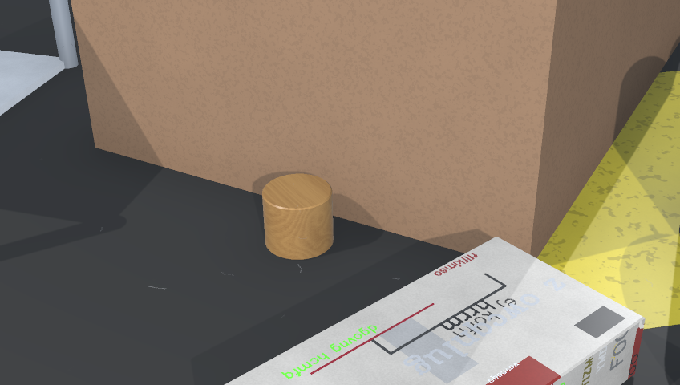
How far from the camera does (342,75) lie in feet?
1.663

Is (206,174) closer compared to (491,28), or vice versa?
(491,28)

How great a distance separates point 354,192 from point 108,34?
0.594ft

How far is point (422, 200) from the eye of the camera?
0.519 meters

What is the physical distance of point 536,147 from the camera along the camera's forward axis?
469mm

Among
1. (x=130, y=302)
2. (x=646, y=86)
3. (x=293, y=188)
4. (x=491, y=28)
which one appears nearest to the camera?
(x=491, y=28)

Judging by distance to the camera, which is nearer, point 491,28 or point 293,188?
point 491,28

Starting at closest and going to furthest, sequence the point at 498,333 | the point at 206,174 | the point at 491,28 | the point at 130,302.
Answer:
the point at 498,333
the point at 491,28
the point at 130,302
the point at 206,174

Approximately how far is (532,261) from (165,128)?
0.253m

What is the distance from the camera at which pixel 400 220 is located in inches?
20.98

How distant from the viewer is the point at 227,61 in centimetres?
54.2

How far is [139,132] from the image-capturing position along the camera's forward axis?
0.606 m

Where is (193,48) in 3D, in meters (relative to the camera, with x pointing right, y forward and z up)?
(-0.084, 0.550, 0.083)

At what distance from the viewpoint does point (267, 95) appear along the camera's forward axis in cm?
53.9

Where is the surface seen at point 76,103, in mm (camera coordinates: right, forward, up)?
(-191, 693, 65)

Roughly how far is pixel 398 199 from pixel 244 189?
10.7 cm

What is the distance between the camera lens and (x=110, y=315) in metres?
0.479

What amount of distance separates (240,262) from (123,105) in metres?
0.150

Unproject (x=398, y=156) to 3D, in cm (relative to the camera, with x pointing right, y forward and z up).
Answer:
(3.2, 51.3, 1.9)

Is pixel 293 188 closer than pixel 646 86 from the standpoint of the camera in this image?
Yes

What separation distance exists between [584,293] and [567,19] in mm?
129

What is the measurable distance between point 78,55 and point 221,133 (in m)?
0.255

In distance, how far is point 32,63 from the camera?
29.22 inches
